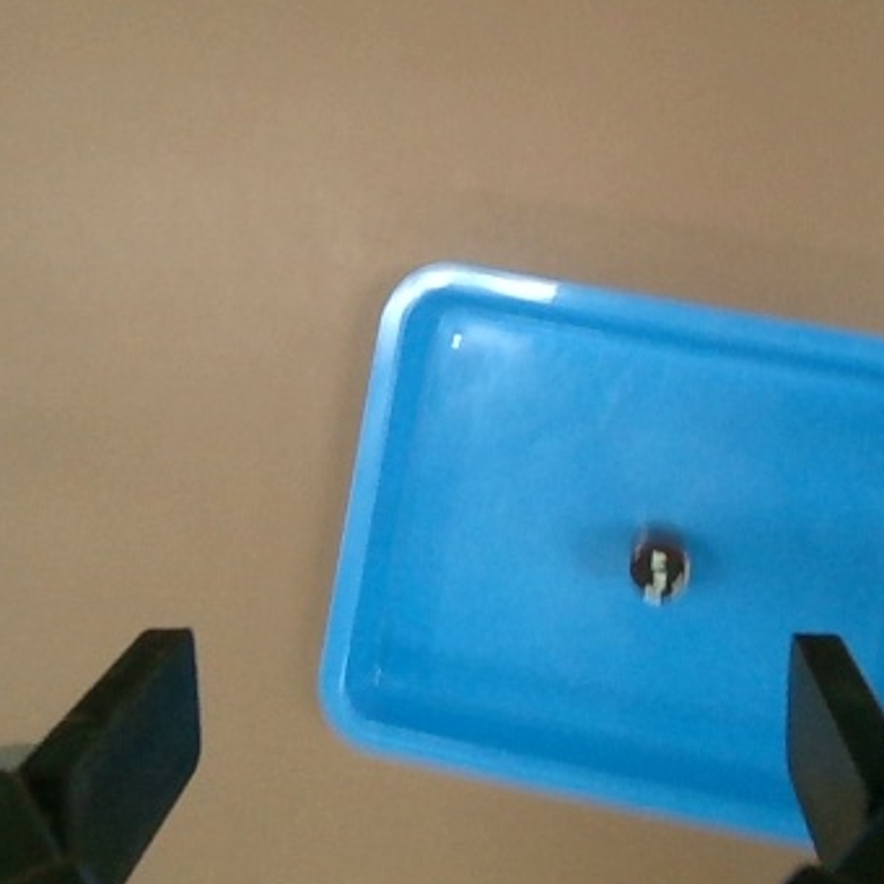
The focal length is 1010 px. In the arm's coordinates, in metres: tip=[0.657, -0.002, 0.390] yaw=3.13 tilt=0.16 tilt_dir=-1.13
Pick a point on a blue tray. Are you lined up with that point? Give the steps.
Blue tray: at (550, 423)
Where the gripper would land: (589, 457)
Error right in the picture ~ -0.020 m
Error up in the picture ~ 0.018 m
Picture right, in the arm's axes = (cos(yaw), sin(yaw)) = (cos(3.13), sin(3.13)) = (-1.000, 0.012)
Picture up, in the arm's axes = (-sin(yaw), cos(yaw)) = (-0.012, -1.000)
Move = error right * picture right + error up * picture up = -0.020 * (-1.000, 0.012) + 0.018 * (-0.012, -1.000) = (0.020, -0.018) m
Goal = tip + move = (0.657, -0.002) + (0.020, -0.018) = (0.677, -0.020) m
Distance to move = sqrt(0.020**2 + (-0.018)**2) = 0.027 m
Lined up (within 0.02 m)? 0.027 >= 0.02, so no
